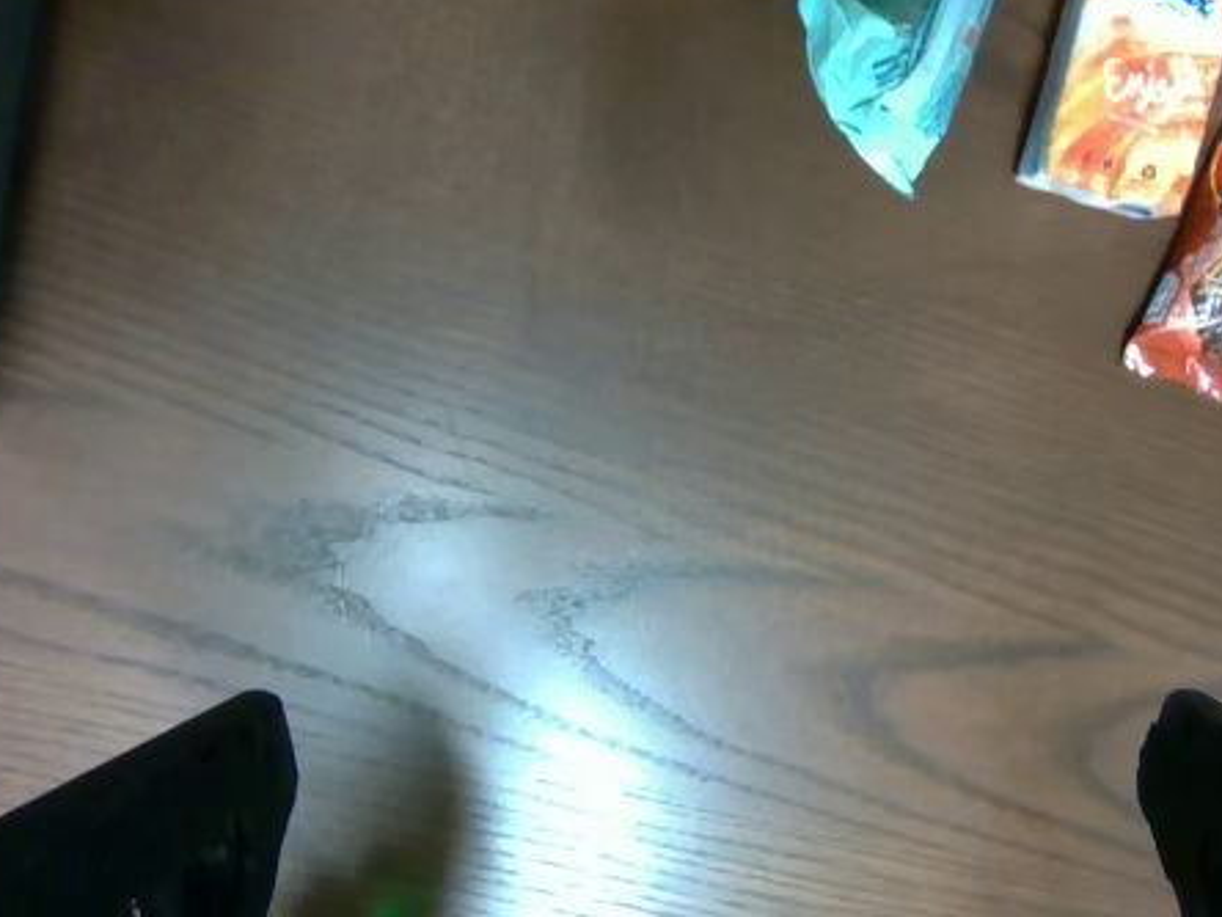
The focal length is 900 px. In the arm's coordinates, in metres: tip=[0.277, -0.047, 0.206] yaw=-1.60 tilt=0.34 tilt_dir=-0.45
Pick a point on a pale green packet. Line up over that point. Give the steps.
Pale green packet: at (893, 23)
Going straight down, the gripper lands at: (620, 430)
Error right in the image ≈ 0.077 m
Error up in the image ≈ 0.127 m
Image right, in the arm's axes = (cos(yaw), sin(yaw)) = (cos(-1.60), sin(-1.60)) = (-0.029, -1.000)
Image up, in the arm's axes = (-sin(yaw), cos(yaw)) = (1.000, -0.029)
Move = error right × image right + error up × image up = 0.077 × (-0.029, -1.000) + 0.127 × (1.000, -0.029) = (0.125, -0.081) m
Target = tip + move = (0.277, -0.047) + (0.125, -0.081) = (0.402, -0.128) m
Distance to move = √(0.125² + (-0.081)²) = 0.149 m
Already lined up (within 0.02 m)? 0.149 ≥ 0.02, so no
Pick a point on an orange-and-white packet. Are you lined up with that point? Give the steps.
Orange-and-white packet: at (1121, 128)
Going straight down, the gripper lands at: (620, 430)
Error right in the image ≈ 0.155 m
Error up in the image ≈ 0.102 m
Image right, in the arm's axes = (cos(yaw), sin(yaw)) = (cos(-1.60), sin(-1.60)) = (-0.029, -1.000)
Image up, in the arm's axes = (-sin(yaw), cos(yaw)) = (1.000, -0.029)
Move = error right × image right + error up × image up = 0.155 × (-0.029, -1.000) + 0.102 × (1.000, -0.029) = (0.098, -0.158) m
Target = tip + move = (0.277, -0.047) + (0.098, -0.158) = (0.375, -0.205) m
Distance to move = √(0.098² + (-0.158)²) = 0.186 m
Lined up (within 0.02 m)? 0.186 ≥ 0.02, so no
